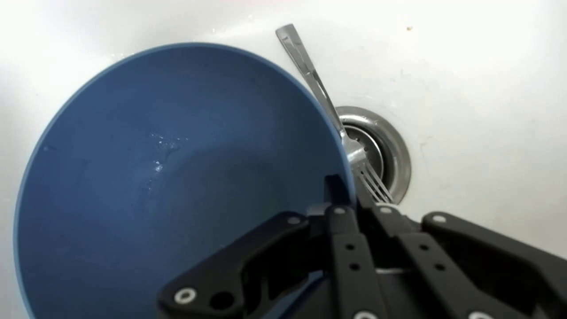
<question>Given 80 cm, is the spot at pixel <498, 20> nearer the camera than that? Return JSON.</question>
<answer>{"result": true}</answer>
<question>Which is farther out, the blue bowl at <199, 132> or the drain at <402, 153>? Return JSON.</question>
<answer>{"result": "drain"}</answer>
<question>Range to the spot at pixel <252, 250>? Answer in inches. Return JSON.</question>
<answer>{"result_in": 4.0}</answer>
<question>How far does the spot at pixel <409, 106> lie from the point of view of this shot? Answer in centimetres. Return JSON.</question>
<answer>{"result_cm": 32.2}</answer>
